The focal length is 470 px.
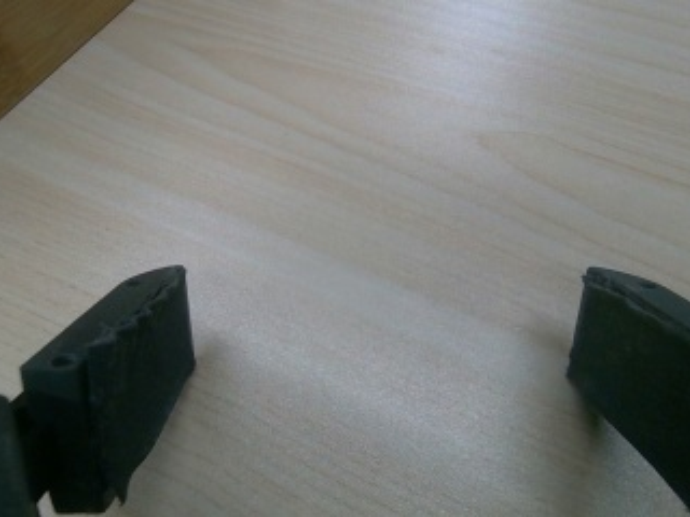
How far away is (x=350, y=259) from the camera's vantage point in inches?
4.51

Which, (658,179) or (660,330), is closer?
(660,330)

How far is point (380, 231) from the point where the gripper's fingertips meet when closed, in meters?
0.015

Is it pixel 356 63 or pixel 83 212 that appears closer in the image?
pixel 83 212

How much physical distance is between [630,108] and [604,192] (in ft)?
0.115

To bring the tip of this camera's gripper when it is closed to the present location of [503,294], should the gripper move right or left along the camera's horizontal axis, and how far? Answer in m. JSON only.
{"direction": "right", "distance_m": 0.030}

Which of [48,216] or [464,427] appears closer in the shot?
[464,427]

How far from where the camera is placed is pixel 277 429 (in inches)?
3.76

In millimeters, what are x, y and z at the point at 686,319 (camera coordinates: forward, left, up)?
(67, -49, -9)

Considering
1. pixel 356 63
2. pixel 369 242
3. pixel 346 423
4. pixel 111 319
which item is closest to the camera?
pixel 111 319

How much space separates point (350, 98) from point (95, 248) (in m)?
0.082

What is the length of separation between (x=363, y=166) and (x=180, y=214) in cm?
5.0

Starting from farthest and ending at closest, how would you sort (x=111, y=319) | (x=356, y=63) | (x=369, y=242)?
1. (x=356, y=63)
2. (x=369, y=242)
3. (x=111, y=319)

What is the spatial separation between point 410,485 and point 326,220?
6.3 centimetres

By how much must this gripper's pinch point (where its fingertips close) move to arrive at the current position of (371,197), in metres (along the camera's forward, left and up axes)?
(0.011, 0.000, 0.023)

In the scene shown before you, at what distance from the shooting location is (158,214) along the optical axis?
0.120 metres

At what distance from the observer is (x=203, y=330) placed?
10.5 cm

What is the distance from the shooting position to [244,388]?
9.9cm

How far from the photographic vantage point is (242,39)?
0.500ft

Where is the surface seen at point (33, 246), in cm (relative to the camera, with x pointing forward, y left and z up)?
(11.4, 7.7, 0.3)

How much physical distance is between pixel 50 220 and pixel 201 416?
6.6 centimetres

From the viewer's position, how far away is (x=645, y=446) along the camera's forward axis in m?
0.072

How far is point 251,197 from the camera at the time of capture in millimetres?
123

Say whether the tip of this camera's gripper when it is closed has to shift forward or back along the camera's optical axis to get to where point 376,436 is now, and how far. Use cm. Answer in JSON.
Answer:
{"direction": "back", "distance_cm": 1.7}

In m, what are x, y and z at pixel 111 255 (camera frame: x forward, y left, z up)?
(0.114, 0.057, 0.001)

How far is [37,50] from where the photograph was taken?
0.135m
